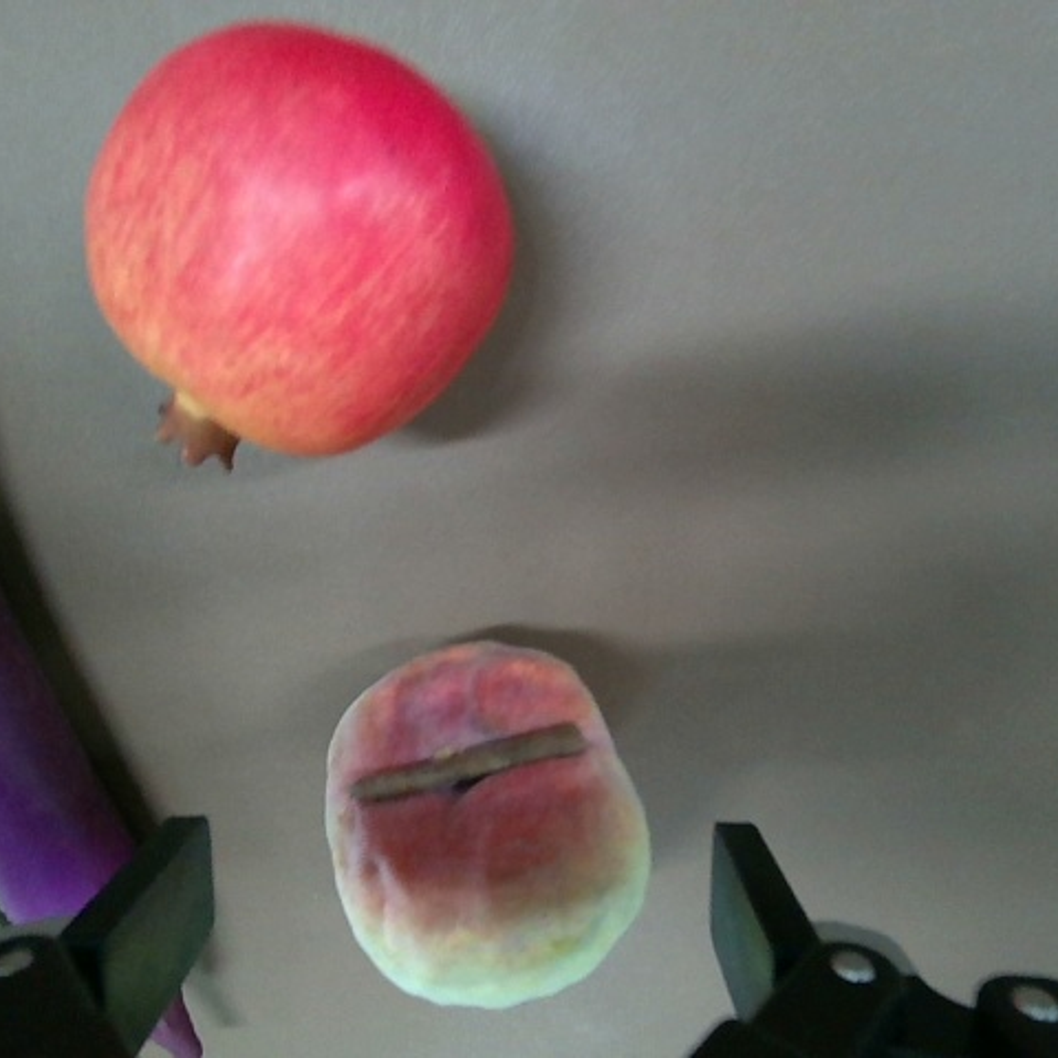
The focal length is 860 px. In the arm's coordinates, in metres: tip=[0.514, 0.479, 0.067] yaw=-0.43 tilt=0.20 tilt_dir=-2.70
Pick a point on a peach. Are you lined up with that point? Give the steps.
Peach: pixel (488, 827)
Where the gripper would land: (474, 824)
Gap right in the image ≈ 0.003 m
Gap up in the image ≈ -0.001 m
Image right, in the arm's axes = (cos(yaw), sin(yaw)) = (cos(-0.43), sin(-0.43)) = (0.909, -0.417)
Image up, in the arm's axes = (-sin(yaw), cos(yaw)) = (0.417, 0.909)
Move = gap right × image right + gap up × image up = 0.003 × (0.909, -0.417) + (-0.001) × (0.417, 0.909) = (0.002, -0.002) m
Goal = tip + move = (0.514, 0.479) + (0.002, -0.002) = (0.516, 0.477) m
Distance to move = √(0.002² + (-0.002)²) = 0.003 m
Lined up (within 0.02 m)? 0.003 < 0.02, so yes
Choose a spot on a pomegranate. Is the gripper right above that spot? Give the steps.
Pomegranate: pixel (303, 241)
Where the gripper would land: (474, 824)
Gap right in the image ≈ -0.023 m
Gap up in the image ≈ 0.110 m
Image right, in the arm's axes = (cos(yaw), sin(yaw)) = (cos(-0.43), sin(-0.43)) = (0.909, -0.417)
Image up, in the arm's axes = (-sin(yaw), cos(yaw)) = (0.417, 0.909)
Move = gap right × image right + gap up × image up = -0.023 × (0.909, -0.417) + 0.110 × (0.417, 0.909) = (0.025, 0.110) m
Goal = tip + move = (0.514, 0.479) + (0.025, 0.110) = (0.539, 0.589) m
Distance to move = √(0.025² + 0.110²) = 0.113 m
Lined up (within 0.02 m)? 0.113 ≥ 0.02, so no
